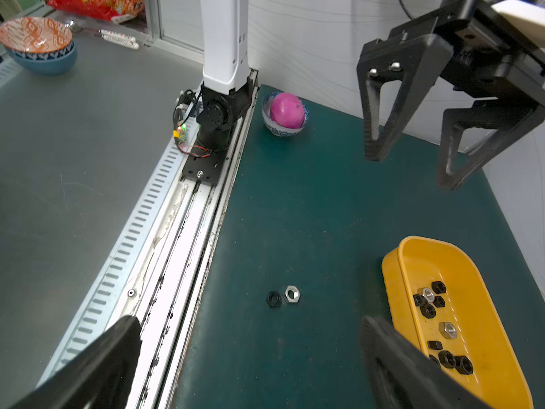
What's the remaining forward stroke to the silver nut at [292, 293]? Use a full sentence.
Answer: The gripper's remaining advance to be level with the silver nut at [292, 293] is 8.7 inches.
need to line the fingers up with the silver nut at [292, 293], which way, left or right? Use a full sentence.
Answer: To reach the silver nut at [292, 293], the hand has to go right.
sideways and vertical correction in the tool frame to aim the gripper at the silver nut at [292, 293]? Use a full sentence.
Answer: In the gripper frame, pointing the fingers straight at the silver nut at [292, 293] calls for a shift of 3.0 inches right and 8.6 inches down.
